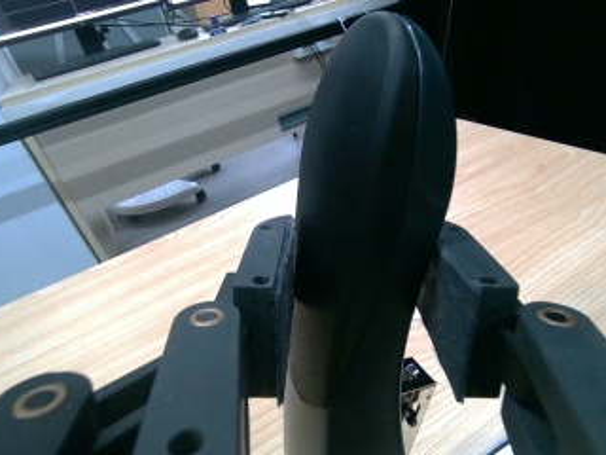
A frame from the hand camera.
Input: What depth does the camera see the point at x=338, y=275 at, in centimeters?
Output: 8.8 cm
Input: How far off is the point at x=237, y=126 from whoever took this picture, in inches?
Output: 62.3 in
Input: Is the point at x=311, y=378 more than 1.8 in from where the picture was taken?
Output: Yes
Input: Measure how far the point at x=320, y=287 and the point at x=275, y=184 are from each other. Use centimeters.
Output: 194.9 cm
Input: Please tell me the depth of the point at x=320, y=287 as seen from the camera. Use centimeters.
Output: 9.2 cm
